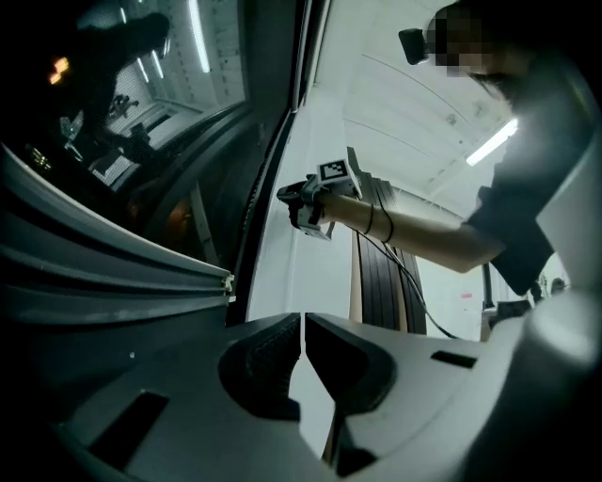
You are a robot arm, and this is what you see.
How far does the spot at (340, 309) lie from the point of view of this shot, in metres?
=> 0.333
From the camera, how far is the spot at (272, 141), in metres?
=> 0.389
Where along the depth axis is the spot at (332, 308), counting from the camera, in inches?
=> 13.1
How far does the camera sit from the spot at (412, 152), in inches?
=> 57.6
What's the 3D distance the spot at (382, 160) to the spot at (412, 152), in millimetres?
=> 442
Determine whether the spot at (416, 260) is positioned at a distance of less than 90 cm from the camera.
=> Yes
